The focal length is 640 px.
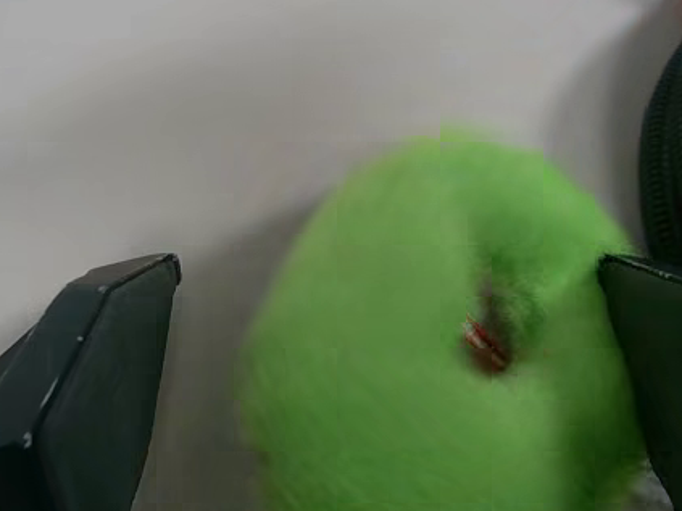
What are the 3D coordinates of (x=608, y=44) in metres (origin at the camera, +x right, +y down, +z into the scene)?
(0.060, -0.048, 0.141)

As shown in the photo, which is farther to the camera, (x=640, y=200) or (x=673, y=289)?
(x=640, y=200)

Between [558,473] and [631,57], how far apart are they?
0.10 meters

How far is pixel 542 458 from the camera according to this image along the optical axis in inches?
3.32

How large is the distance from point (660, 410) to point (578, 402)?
0.43 inches

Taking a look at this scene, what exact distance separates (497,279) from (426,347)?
0.071 ft

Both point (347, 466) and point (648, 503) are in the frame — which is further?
point (648, 503)

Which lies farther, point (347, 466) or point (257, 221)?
point (257, 221)

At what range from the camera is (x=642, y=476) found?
0.09m

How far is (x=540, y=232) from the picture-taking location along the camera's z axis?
10.0 cm

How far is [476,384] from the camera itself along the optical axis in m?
0.09

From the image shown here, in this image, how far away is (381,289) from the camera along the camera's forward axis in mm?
88

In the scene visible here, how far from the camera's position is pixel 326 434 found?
80mm

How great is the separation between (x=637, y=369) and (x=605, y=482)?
16 millimetres

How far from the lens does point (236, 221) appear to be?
0.11 meters

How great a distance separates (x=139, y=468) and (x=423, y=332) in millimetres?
41

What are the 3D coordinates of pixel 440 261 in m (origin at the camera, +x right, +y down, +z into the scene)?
(0.014, 0.001, 0.091)

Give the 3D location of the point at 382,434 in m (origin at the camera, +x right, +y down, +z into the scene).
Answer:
(0.005, 0.022, 0.080)

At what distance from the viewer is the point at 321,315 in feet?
0.28

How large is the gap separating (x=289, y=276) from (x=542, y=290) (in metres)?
0.04

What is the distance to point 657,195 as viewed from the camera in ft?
0.40
